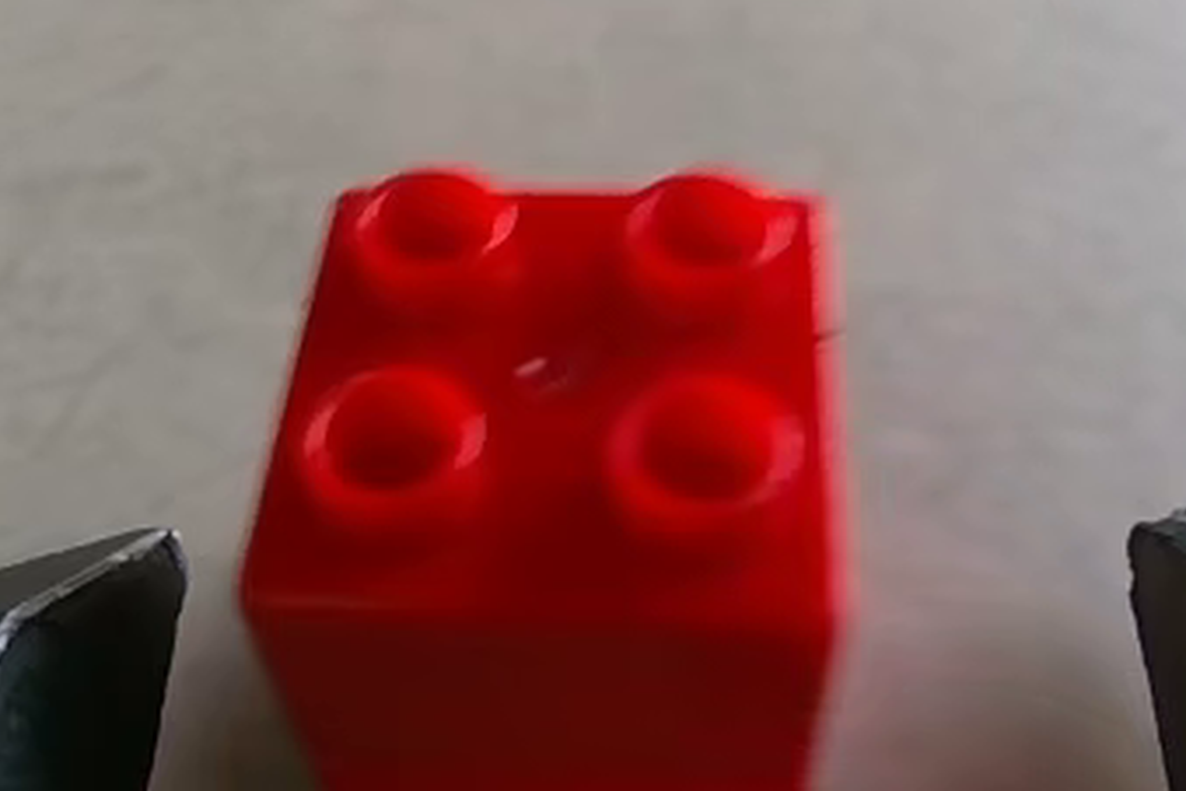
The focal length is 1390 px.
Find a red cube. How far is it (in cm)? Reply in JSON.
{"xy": [540, 572], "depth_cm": 7.5}
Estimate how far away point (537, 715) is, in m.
0.08
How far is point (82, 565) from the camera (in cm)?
8.8
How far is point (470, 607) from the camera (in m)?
0.07
